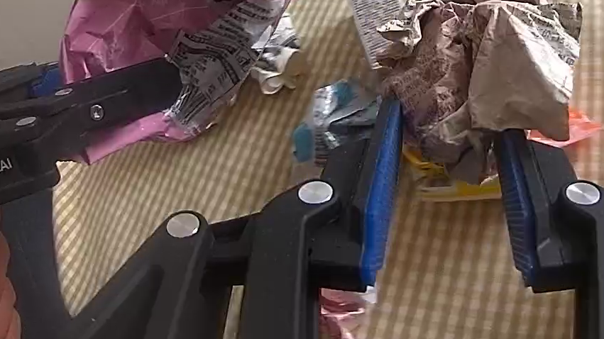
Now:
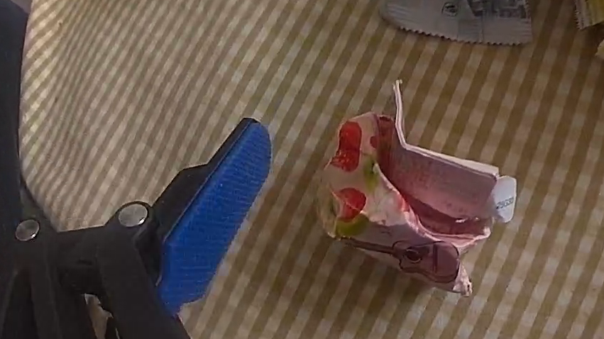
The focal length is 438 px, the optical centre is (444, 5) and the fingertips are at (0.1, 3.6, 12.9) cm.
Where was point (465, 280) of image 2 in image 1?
[350, 338]
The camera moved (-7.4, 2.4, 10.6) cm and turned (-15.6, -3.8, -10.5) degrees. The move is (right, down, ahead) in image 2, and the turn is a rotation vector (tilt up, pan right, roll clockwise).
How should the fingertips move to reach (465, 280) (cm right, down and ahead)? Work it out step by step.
In image 1: (350, 338)
Lens distortion: too large to triangulate
Depth by eye ≈ 12.9 cm
Right of the camera ≈ 0.7 cm
Down from the camera ≈ 9.5 cm
Offset = (right, down, depth) − fingertips = (0.7, 9.5, 12.9) − (0.1, 3.6, 12.9) = (0.6, 5.9, 0.0) cm
Between the fingers? no
